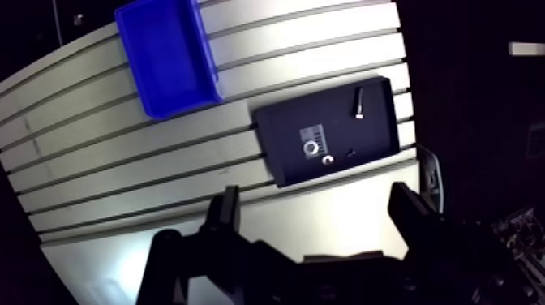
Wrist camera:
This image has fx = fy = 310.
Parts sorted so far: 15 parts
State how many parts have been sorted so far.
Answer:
15 parts
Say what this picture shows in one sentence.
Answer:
A robot gripper is held above a slotted metal surface with a blue bin and a black tray holding a few small metal parts.
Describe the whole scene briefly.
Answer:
A blue bin and a shallow black tray sit on a silvery, grooved work surface. The tray holds a bolt-like piece, ring-shaped parts and another small dark item. Dark gripper fingers reach in from the bottom, and the surroundings are mostly black.
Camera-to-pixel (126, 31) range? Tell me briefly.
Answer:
Looks like 358 mm.
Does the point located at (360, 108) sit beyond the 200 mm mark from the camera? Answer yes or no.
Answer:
Yes
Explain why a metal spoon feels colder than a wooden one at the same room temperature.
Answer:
Metal conducts heat away from your hand faster than wood does.
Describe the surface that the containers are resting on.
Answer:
They rest on a silvery metal surface with long parallel grooves.
